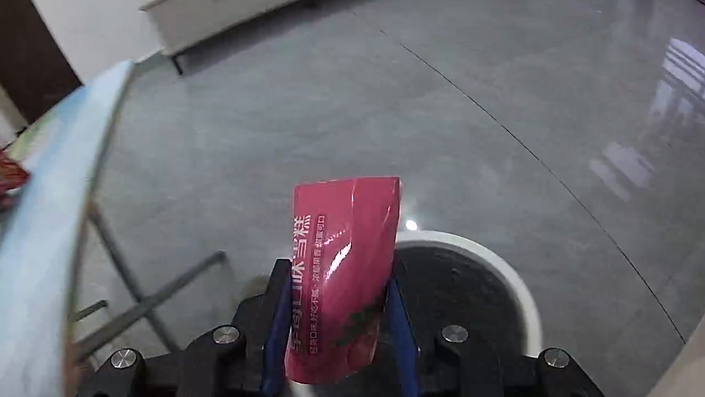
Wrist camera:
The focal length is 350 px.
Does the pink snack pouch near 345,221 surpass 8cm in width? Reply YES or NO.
NO.
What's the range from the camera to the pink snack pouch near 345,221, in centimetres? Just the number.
10.6
